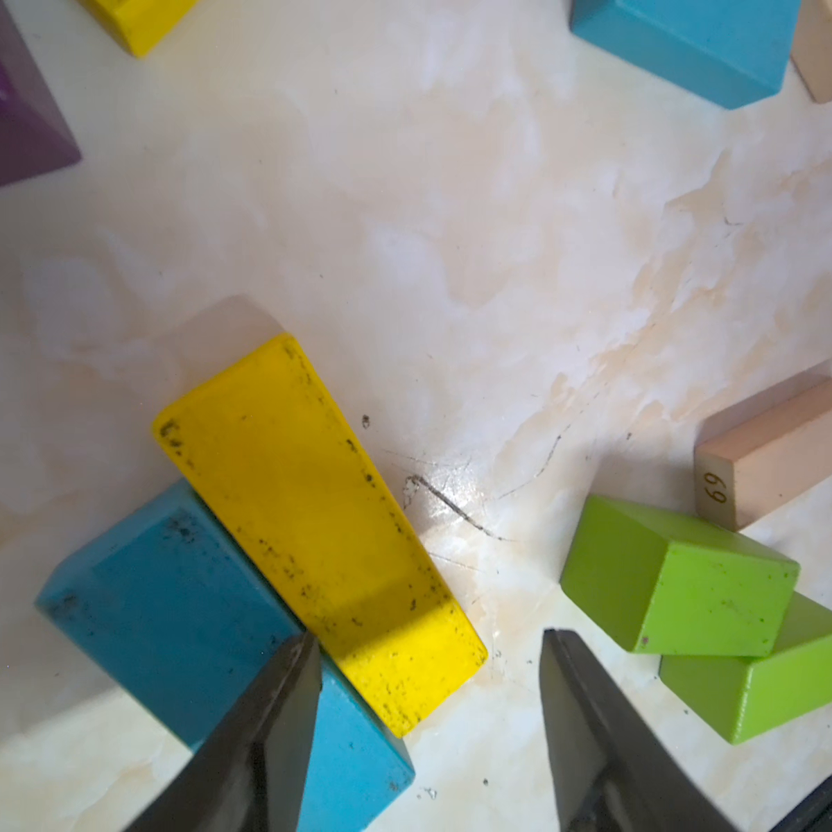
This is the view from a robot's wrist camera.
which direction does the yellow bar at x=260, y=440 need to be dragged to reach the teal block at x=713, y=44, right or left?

Right.

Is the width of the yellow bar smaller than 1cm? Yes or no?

No.

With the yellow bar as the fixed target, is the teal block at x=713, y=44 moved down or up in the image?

Down.

